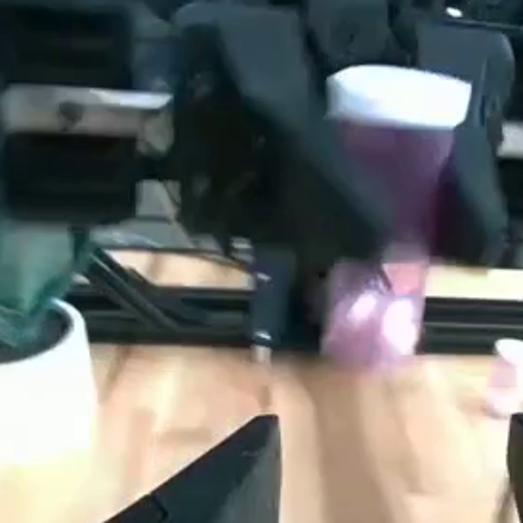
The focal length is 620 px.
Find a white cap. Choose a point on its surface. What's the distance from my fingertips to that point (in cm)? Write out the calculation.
Where the fingertips would meet: at (406, 436), depth ≈ 10.9 cm
White cap: at (403, 96), depth ≈ 13.6 cm
Ahead = object depth − fingertip depth = 13.6 − 10.9 = 2.7 cm
Right of the fingertips ≈ 0.2 cm
Down from the fingertips ≈ -7.0 cm
Total distance = √(ahead² + right² + down²) = √(2.7² + 0.2² + (-7.0)²) = 7.5 cm
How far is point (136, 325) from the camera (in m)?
0.531
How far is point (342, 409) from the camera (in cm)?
49.1
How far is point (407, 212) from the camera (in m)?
0.142
